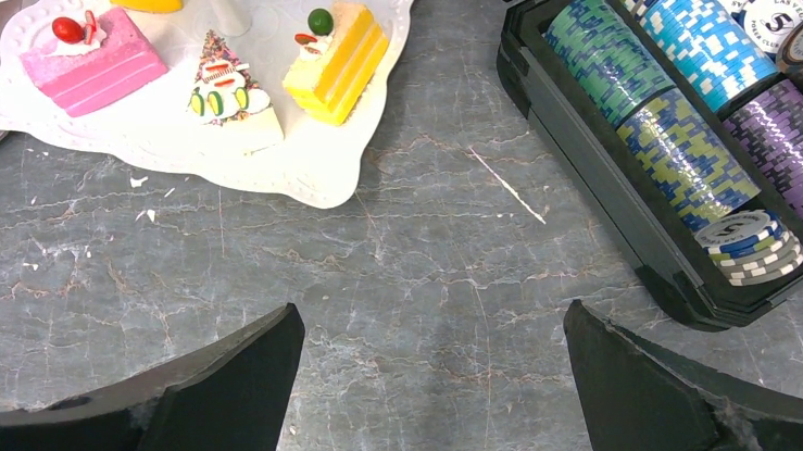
- Taking horizontal pixel position as a number rising toward the right, does the yellow cake at column 346, row 46 score lower than the pink cake at column 86, row 80?
- No
- Which half of the photo would a careless crop have to discard to lose the pink cake at column 86, row 80, left or right?
- Left
